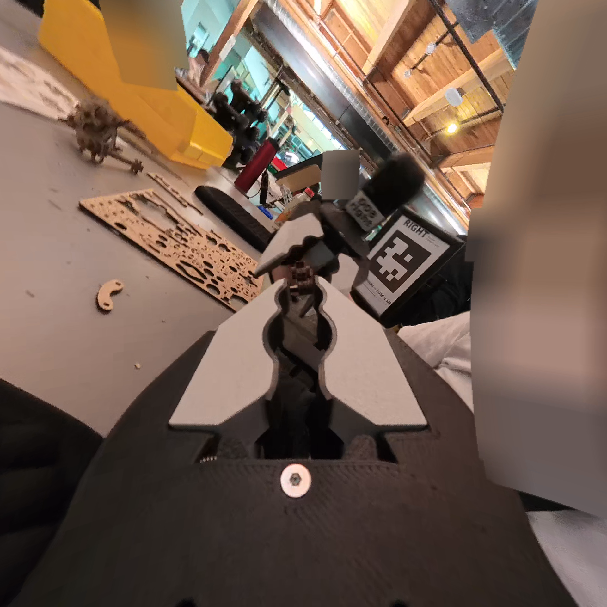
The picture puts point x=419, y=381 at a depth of 7.5 centimetres.
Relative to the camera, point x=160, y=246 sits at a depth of 25.5 centimetres.
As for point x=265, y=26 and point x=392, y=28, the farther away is point x=265, y=26.
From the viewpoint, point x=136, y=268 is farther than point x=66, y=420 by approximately 11.2 centimetres.
